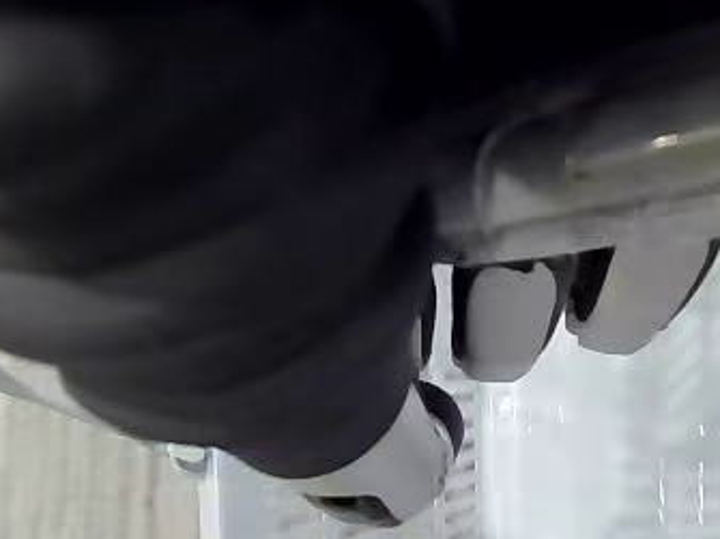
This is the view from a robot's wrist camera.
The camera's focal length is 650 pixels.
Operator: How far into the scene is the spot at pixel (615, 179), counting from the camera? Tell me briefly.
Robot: Approximately 62 millimetres.
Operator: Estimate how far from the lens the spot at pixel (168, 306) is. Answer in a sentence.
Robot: Its depth is about 54 millimetres.
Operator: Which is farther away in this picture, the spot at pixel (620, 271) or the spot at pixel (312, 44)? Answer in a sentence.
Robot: The spot at pixel (620, 271) is farther.
